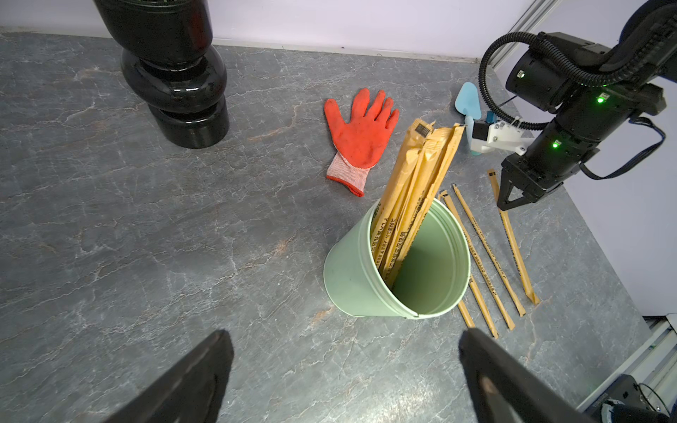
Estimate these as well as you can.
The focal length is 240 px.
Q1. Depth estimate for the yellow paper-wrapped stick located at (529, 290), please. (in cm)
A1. 42.0 centimetres

